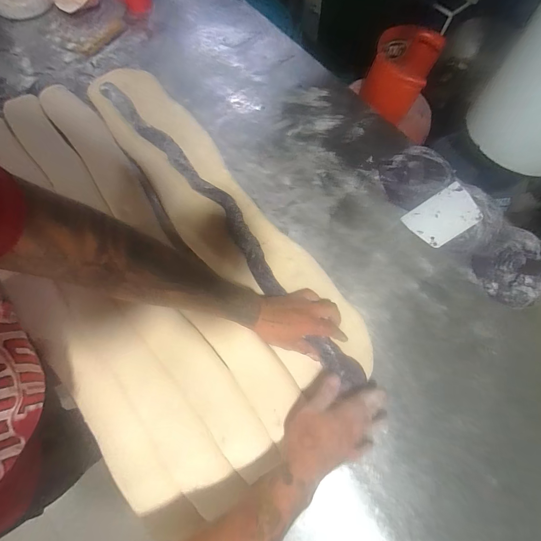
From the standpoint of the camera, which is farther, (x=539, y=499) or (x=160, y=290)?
(x=539, y=499)

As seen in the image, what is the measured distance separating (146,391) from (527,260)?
724 millimetres

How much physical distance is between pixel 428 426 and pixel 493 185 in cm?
69.2

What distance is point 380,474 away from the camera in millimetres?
482

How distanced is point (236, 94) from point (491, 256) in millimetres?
673

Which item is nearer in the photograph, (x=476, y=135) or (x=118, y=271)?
(x=118, y=271)

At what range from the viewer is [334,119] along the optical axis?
0.719m

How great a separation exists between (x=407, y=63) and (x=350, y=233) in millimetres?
655

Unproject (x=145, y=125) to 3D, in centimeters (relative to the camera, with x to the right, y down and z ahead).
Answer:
(-27.5, -31.9, 67.0)

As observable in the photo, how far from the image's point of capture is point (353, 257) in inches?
23.72

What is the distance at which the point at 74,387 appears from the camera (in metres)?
0.484

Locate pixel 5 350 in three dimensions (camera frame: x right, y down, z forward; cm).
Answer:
(-27.1, 8.2, 31.1)

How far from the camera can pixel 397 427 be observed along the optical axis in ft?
1.665

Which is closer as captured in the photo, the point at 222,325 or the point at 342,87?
the point at 222,325

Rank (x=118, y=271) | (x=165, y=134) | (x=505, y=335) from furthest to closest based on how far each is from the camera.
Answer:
(x=165, y=134) → (x=505, y=335) → (x=118, y=271)

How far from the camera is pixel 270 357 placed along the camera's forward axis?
512 millimetres

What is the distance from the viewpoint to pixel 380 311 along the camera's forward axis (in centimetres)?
56.8

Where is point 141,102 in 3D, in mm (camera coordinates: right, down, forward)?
(-298, -390, 704)

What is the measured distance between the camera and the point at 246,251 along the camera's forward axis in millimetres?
566

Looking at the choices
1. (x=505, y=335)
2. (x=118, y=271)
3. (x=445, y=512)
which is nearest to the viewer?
(x=118, y=271)

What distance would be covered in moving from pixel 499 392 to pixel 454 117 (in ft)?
3.140

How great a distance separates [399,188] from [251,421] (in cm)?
53.3

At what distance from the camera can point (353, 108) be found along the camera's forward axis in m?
0.731
